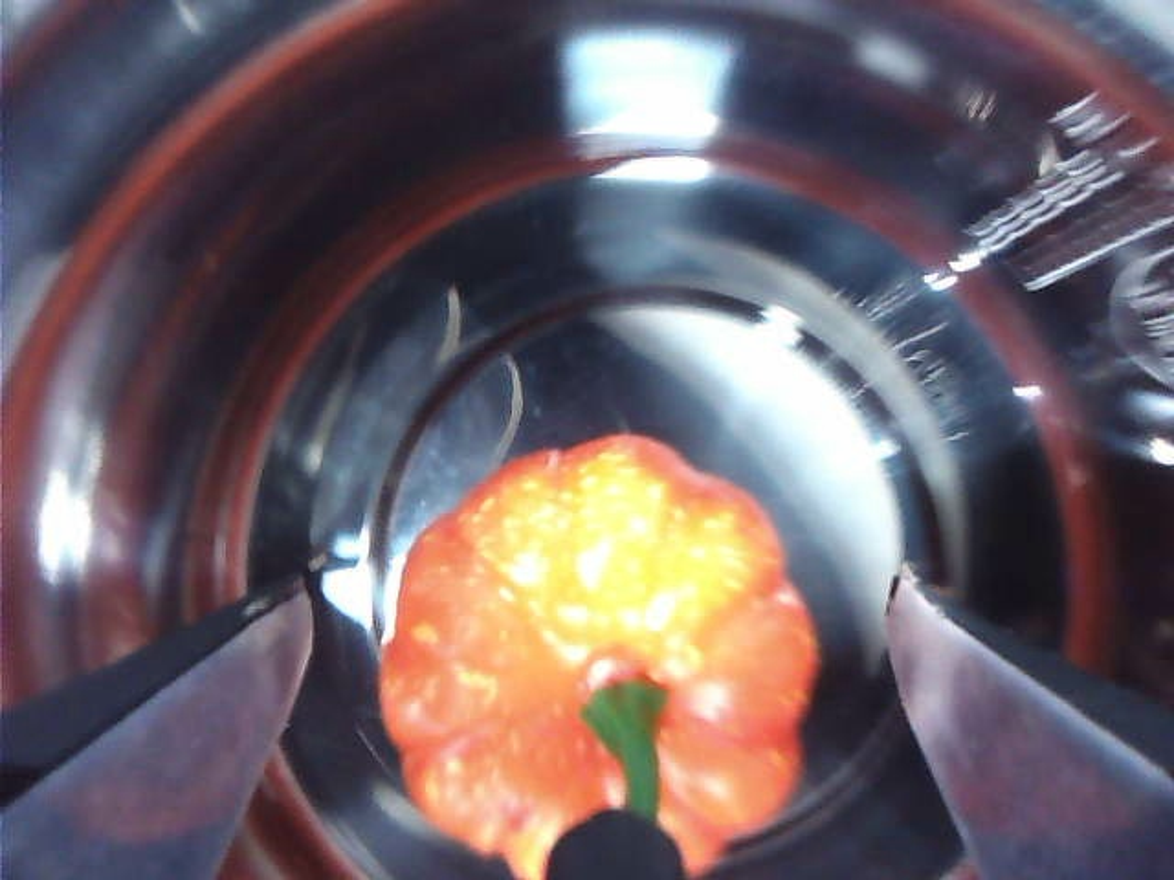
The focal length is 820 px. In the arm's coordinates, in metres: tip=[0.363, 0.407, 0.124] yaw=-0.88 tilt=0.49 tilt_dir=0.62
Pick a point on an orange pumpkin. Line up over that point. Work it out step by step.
Orange pumpkin: at (598, 624)
Spot straight below the gripper: (601, 596)
Gap right in the picture ~ -0.001 m
Gap up in the picture ~ -0.004 m
Picture right, in the arm's axes = (cos(yaw), sin(yaw)) = (cos(-0.88), sin(-0.88)) = (0.637, -0.771)
Picture up, in the arm's axes = (-sin(yaw), cos(yaw)) = (0.771, 0.637)
Move = gap right * picture right + gap up * picture up = -0.001 * (0.637, -0.771) + (-0.004) * (0.771, 0.637) = (-0.004, -0.002) m
New position = tip + move = (0.363, 0.407) + (-0.004, -0.002) = (0.359, 0.405) m
Length of the move = sqrt((-0.004)**2 + (-0.002)**2) = 0.004 m
Lined up already (within 0.02 m)? 0.004 < 0.02, so yes
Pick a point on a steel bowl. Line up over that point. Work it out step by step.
Steel bowl: at (771, 219)
Spot straight below the gripper: (601, 596)
Gap right in the picture ~ 0.040 m
Gap up in the picture ~ 0.083 m
Picture right, in the arm's axes = (cos(yaw), sin(yaw)) = (cos(-0.88), sin(-0.88)) = (0.637, -0.771)
Picture up, in the arm's axes = (-sin(yaw), cos(yaw)) = (0.771, 0.637)
Move = gap right * picture right + gap up * picture up = 0.040 * (0.637, -0.771) + 0.083 * (0.771, 0.637) = (0.089, 0.022) m
New position = tip + move = (0.363, 0.407) + (0.089, 0.022) = (0.452, 0.429) m
Length of the move = sqrt(0.089**2 + 0.022**2) = 0.092 m
Lined up already (within 0.02 m)? 0.092 >= 0.02, so no
